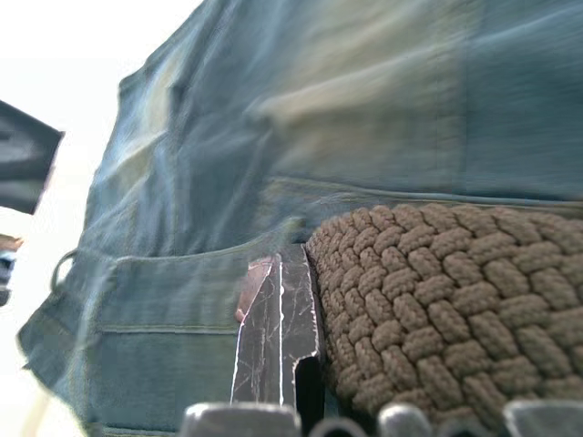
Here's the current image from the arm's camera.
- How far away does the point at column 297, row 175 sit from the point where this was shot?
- Maybe 0.166 m.
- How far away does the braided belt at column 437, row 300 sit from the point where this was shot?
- Maybe 0.063 m.
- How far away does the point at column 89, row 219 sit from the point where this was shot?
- Maybe 0.392 m.
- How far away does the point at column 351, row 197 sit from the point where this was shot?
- Maybe 0.141 m.
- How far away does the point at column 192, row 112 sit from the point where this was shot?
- Maybe 0.269 m.
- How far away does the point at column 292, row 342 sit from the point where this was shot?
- Maybe 0.061 m.
